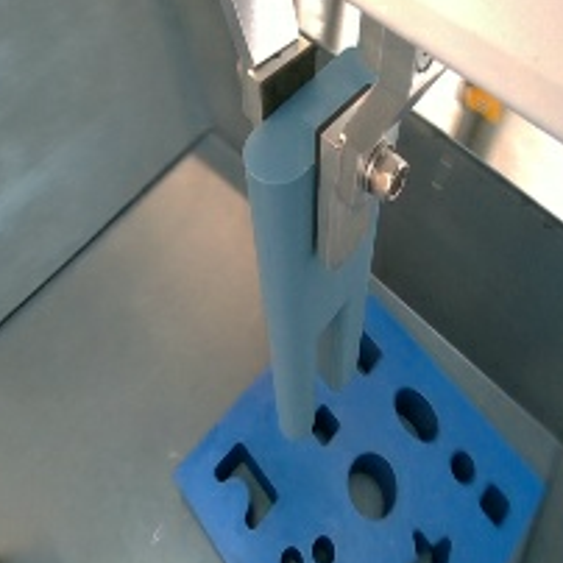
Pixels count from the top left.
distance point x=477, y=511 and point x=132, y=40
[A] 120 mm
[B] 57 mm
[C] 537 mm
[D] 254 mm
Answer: C
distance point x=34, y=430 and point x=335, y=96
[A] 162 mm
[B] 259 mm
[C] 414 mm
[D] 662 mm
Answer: C
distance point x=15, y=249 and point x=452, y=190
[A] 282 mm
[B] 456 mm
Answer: B
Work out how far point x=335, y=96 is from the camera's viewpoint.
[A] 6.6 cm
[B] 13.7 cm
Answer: B
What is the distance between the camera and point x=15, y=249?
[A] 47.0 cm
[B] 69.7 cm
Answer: A
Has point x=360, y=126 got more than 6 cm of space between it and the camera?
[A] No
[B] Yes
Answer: B
